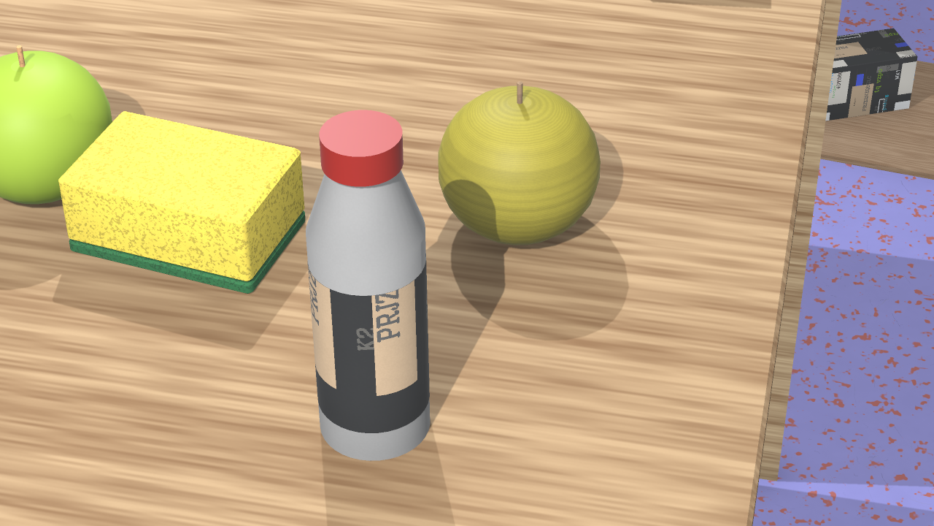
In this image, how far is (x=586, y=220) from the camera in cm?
86.7

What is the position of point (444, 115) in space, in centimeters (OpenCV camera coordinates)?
(-1.1, -7.4, 93.7)

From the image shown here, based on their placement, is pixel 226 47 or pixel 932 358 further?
pixel 932 358

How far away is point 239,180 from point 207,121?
0.119 meters

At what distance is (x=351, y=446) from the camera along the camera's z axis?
74.1 centimetres

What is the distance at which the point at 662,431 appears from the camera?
2.479 feet

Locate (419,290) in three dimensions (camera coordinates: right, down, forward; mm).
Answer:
(-18, 10, 705)

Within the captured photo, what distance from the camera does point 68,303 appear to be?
2.696 ft

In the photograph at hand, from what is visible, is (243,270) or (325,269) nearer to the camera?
(325,269)

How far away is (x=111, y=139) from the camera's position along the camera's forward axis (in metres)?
0.849

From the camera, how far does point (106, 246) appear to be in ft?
2.754

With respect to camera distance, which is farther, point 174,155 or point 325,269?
point 174,155

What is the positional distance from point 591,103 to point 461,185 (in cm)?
14.8

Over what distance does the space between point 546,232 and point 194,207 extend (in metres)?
0.154

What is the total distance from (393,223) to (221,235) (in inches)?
5.95

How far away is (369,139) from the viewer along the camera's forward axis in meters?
0.670

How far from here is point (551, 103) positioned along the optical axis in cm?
82.6
